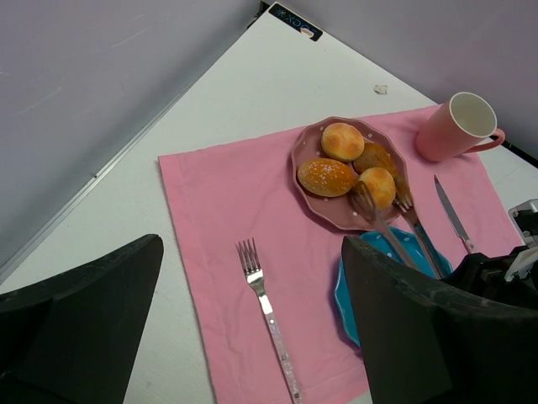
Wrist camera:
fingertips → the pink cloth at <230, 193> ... 34 cm
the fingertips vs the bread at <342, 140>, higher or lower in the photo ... lower
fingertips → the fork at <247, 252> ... 31 cm
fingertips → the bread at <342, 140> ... 39 cm
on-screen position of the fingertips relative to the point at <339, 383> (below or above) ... above
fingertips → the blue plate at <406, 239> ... 41 cm
